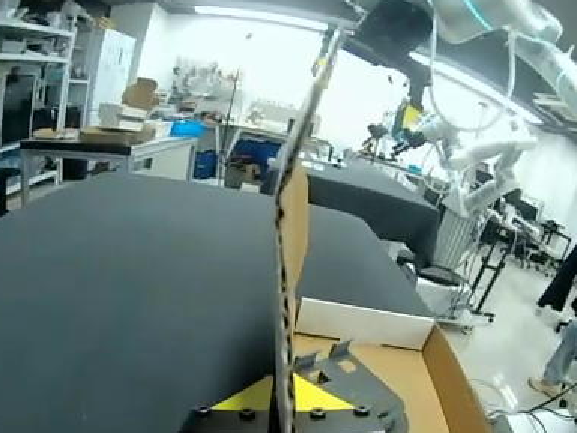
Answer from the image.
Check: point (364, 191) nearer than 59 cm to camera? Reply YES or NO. NO
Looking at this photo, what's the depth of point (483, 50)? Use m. 3.647
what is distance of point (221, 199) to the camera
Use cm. 67.2
